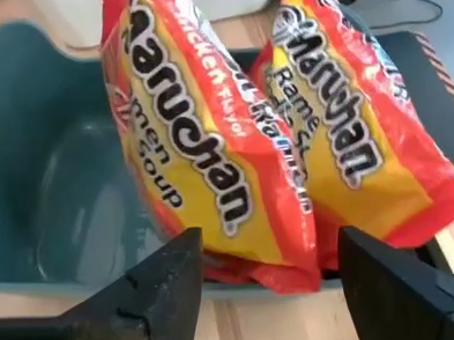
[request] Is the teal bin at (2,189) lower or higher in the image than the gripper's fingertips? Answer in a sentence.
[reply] In the image, the teal bin at (2,189) appears higher than the gripper's fingertips.
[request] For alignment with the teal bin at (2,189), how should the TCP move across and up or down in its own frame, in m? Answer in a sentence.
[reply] To line the gripper up with the teal bin at (2,189) in its own frame, it should move 0.142 m to the left and 0.023 m down.
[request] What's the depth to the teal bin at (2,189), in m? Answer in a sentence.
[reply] The camera is 0.205 m from the teal bin at (2,189).
